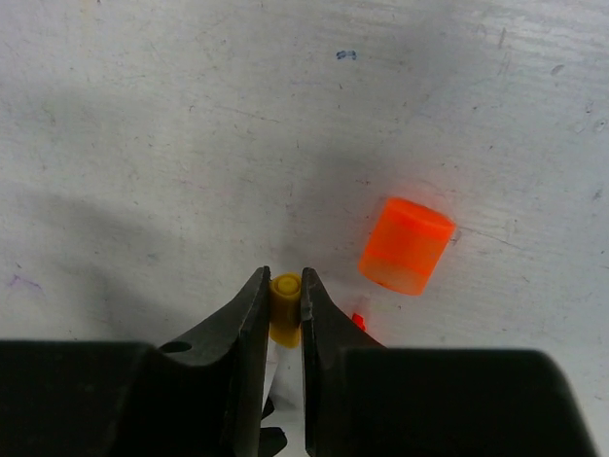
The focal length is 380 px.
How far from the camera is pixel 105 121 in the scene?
164 mm

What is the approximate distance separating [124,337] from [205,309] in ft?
0.214

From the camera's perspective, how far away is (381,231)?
14.2 cm

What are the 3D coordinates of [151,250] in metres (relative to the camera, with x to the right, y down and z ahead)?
(-0.076, 0.011, 0.188)

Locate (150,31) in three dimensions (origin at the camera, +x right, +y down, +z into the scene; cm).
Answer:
(-5.8, -7.5, 14.4)

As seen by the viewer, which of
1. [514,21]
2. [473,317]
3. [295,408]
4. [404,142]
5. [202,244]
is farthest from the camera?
[295,408]

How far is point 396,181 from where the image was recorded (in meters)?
0.143

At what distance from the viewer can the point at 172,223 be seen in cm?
17.7

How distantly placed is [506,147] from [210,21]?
0.369ft

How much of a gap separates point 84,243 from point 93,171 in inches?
1.72

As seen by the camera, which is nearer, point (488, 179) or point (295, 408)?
point (488, 179)

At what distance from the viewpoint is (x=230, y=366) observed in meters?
0.064

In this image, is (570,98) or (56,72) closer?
(570,98)

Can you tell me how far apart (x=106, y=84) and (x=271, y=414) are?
187mm

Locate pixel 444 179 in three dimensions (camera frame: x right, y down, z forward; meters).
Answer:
(0.051, -0.018, 0.138)

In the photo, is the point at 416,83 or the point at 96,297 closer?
the point at 416,83

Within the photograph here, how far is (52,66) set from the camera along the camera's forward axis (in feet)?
0.526

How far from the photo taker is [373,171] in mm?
144

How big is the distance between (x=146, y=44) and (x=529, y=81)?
13.6 centimetres

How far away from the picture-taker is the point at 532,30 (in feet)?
0.374

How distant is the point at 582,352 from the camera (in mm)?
151

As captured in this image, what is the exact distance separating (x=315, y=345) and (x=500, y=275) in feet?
0.335

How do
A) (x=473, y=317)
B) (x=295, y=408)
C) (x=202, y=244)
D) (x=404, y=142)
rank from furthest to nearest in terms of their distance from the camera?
1. (x=295, y=408)
2. (x=202, y=244)
3. (x=473, y=317)
4. (x=404, y=142)
